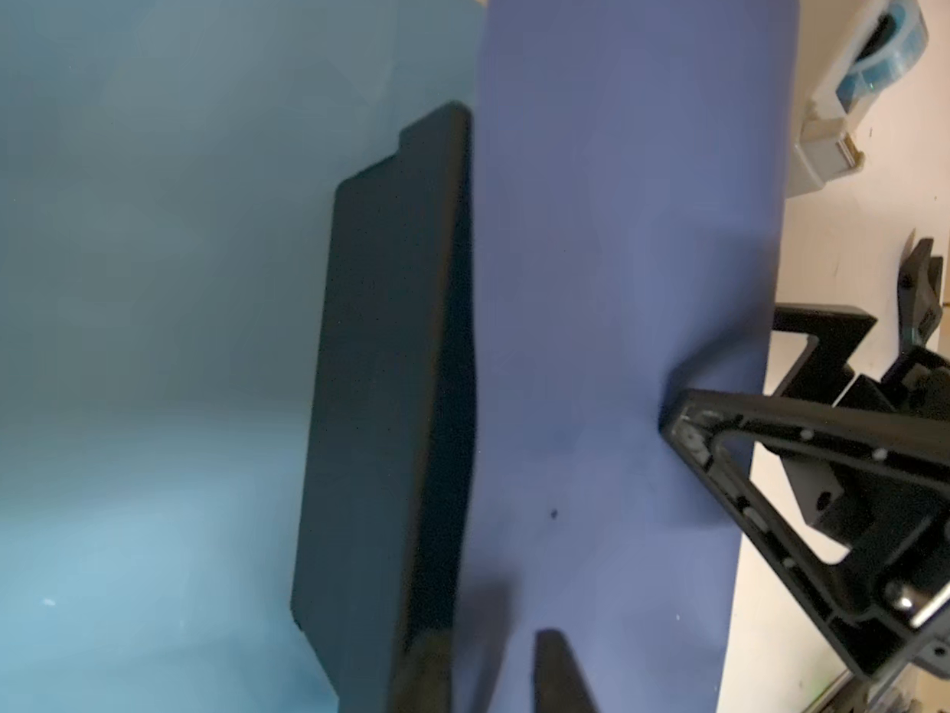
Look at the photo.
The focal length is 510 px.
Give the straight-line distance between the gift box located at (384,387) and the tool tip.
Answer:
2.4 inches
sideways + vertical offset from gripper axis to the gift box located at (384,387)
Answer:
1.0 inches left, 1.1 inches up
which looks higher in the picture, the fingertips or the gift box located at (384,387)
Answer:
the gift box located at (384,387)
